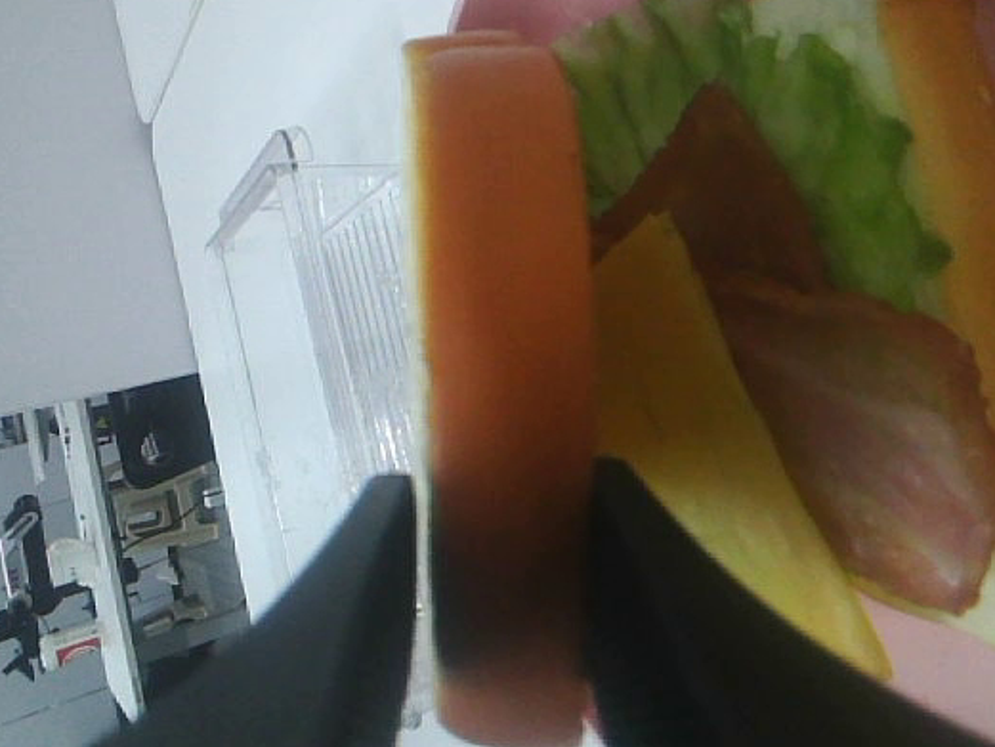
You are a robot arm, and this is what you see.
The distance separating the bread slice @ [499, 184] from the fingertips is 1.8 inches.
